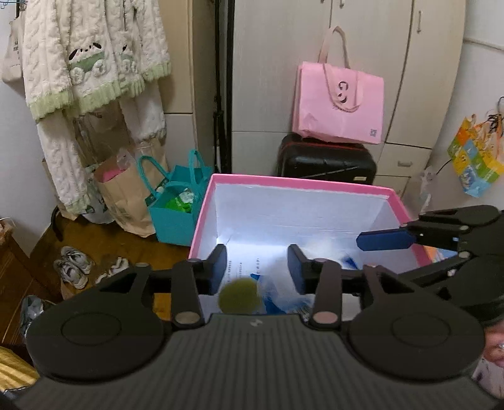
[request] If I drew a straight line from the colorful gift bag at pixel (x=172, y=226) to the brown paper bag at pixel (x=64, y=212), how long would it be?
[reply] 736 mm
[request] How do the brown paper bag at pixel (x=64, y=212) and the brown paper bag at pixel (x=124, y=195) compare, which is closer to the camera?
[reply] the brown paper bag at pixel (x=124, y=195)
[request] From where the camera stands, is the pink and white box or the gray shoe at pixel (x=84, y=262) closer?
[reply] the pink and white box
